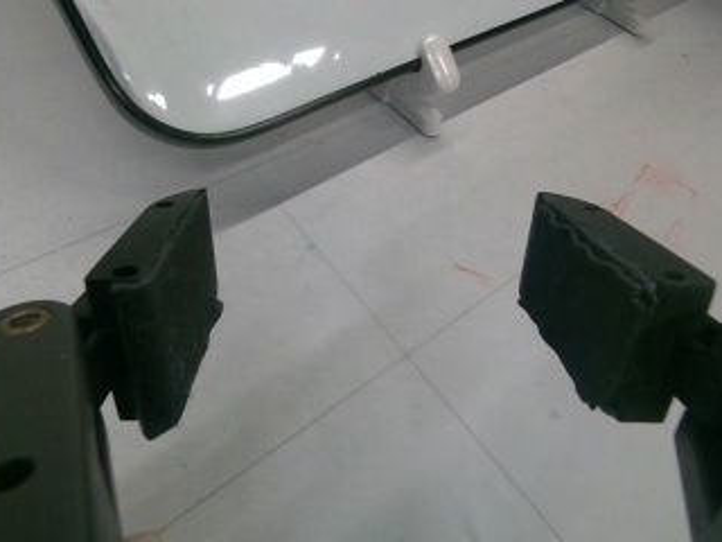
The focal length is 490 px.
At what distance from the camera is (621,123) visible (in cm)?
24.1

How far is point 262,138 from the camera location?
19.9 centimetres

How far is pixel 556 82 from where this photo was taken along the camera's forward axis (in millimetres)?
251

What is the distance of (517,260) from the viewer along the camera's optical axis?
182mm

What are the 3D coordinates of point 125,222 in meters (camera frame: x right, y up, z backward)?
(-0.081, 0.017, -0.165)

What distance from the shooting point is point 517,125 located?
0.746 ft

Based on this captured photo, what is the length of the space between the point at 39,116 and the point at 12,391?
170 mm

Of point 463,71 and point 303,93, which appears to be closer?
point 303,93

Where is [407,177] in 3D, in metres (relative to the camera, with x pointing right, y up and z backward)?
(0.018, 0.038, -0.197)

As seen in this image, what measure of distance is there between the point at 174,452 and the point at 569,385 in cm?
11.9

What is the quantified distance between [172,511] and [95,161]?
0.421 feet

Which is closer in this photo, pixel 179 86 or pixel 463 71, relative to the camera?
pixel 179 86

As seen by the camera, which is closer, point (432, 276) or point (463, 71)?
point (432, 276)

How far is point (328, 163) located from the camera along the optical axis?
196 mm

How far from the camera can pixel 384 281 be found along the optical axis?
0.168m

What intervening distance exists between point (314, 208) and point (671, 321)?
0.127 meters

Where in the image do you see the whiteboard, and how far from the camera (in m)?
(294, 46), 0.161 m

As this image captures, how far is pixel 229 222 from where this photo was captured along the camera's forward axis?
172 millimetres
